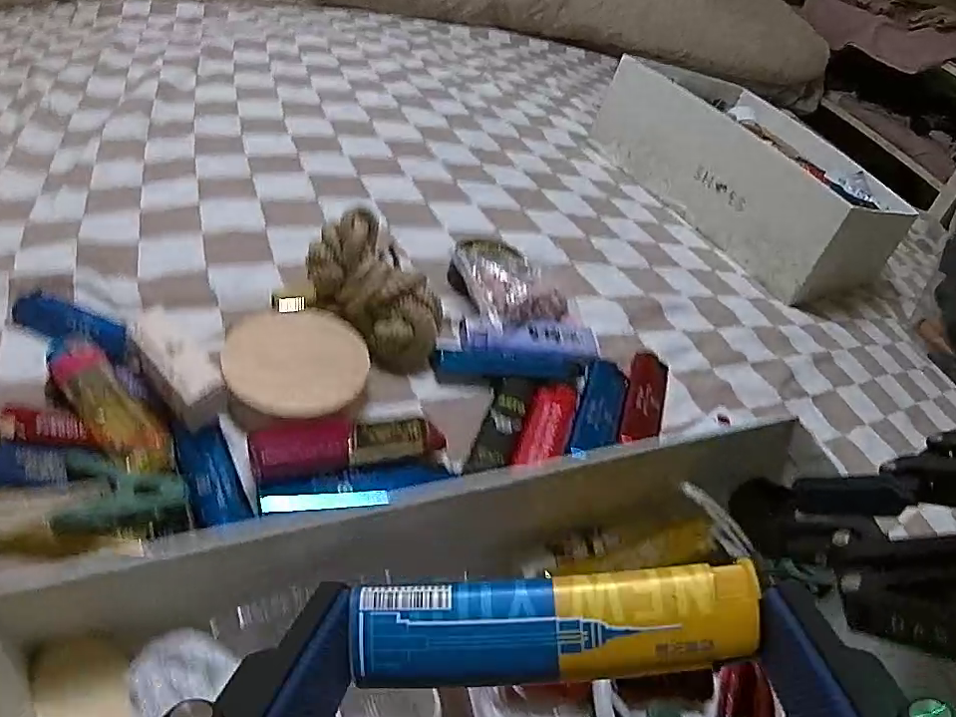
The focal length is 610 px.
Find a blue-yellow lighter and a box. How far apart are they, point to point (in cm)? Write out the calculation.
Blue-yellow lighter: pixel (556, 631), depth: about 10.8 cm
Box: pixel (382, 535), depth: about 16.4 cm
Difference in the image plane: about 4.9 cm
Depth difference = 16.4 - 10.8 = 5.6 cm
Total distance = sqrt(difference in the image plane^2 + depth difference^2) = sqrt(4.9^2 + 5.6^2) = 7.4 cm
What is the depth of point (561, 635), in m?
0.108
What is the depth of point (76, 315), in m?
0.220
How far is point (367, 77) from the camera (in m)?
0.551
